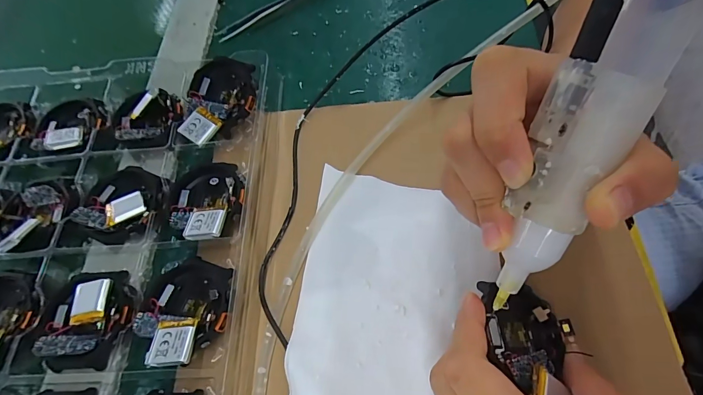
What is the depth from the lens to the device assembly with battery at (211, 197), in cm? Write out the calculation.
Edge pixels: (208, 164), (208, 240)
Actual size across the view: about 4.8 cm
Apparent size = 240 - 164 = 76 px
Focal length: about 360 px
Distance = focal length * actual size / apparent size = 360 * 4.8 / 76 = 22.7 cm
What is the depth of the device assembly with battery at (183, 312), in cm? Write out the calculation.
Edge pixels: (185, 260), (184, 366)
Actual size across the view: about 5.8 cm
Apparent size = sqrt((185 - 184)^2 + (366 - 260)^2) = 106 px
Distance = focal length * actual size / apparent size = 360 * 5.8 / 106 = 19.7 cm
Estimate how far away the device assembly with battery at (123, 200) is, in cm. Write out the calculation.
Edge pixels: (151, 172), (93, 240)
Actual size across the view: about 5.8 cm
Apparent size = sqrt((151 - 93)^2 + (240 - 172)^2) = 89 px
Distance = focal length * actual size / apparent size = 360 * 5.8 / 89 = 23.5 cm
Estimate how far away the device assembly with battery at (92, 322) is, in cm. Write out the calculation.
Edge pixels: (114, 271), (56, 372)
Actual size across the view: about 6.5 cm
Apparent size = sqrt((114 - 56)^2 + (372 - 271)^2) = 116 px
Distance = focal length * actual size / apparent size = 360 * 6.5 / 116 = 20.2 cm
